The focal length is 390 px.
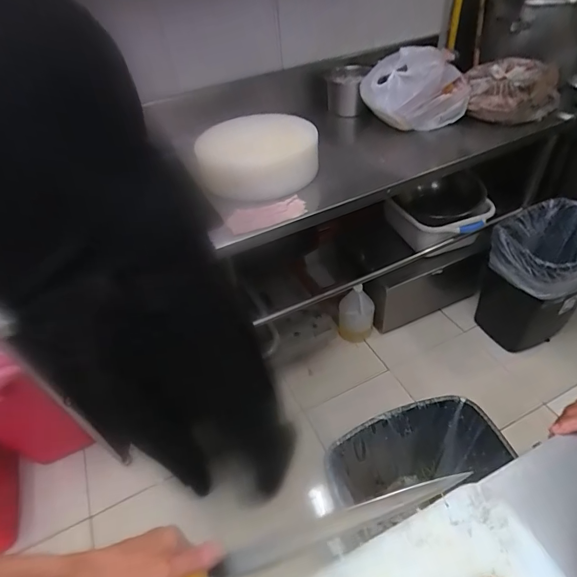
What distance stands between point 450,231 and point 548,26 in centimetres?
79.7

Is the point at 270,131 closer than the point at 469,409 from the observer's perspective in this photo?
No

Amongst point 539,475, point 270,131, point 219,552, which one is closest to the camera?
point 219,552

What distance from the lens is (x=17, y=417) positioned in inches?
49.02

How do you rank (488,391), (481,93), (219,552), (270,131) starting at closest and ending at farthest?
1. (219,552)
2. (270,131)
3. (481,93)
4. (488,391)

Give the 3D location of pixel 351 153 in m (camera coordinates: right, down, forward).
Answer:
(0.222, -0.475, 1.377)

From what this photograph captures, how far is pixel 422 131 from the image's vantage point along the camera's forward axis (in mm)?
1315

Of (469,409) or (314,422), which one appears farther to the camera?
(314,422)

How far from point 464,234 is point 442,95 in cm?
46.4

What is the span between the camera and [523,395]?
1.382 metres

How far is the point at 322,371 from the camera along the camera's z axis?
1561mm

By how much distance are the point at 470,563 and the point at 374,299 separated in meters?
1.133

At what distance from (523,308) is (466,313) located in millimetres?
283

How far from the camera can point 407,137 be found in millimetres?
1340

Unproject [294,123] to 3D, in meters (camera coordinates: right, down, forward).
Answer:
(0.018, -0.473, 1.117)

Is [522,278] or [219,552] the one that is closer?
[219,552]

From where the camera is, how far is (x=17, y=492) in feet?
4.155

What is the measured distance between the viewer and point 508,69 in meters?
1.283

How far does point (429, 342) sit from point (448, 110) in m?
0.872

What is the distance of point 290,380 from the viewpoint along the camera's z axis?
1565mm

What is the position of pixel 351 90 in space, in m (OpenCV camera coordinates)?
(0.226, -0.705, 1.393)

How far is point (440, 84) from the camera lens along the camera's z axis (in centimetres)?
122.7

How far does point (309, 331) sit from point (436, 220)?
634mm
